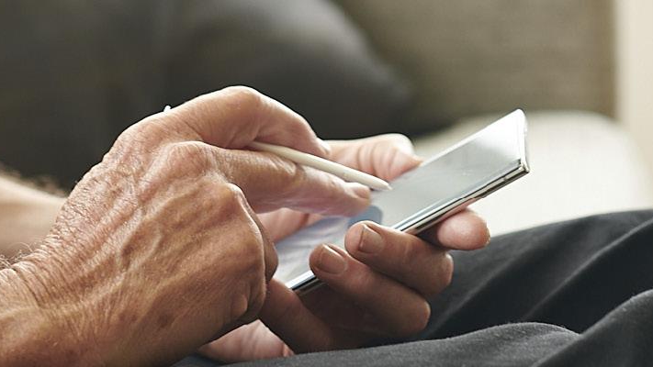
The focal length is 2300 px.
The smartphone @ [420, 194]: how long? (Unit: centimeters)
Roughly 13.6cm
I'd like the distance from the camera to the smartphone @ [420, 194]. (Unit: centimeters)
Roughly 113.1cm
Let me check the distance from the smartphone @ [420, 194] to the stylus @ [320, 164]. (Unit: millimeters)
Roughly 54mm
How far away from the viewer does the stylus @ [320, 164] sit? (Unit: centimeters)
Roughly 111.6cm
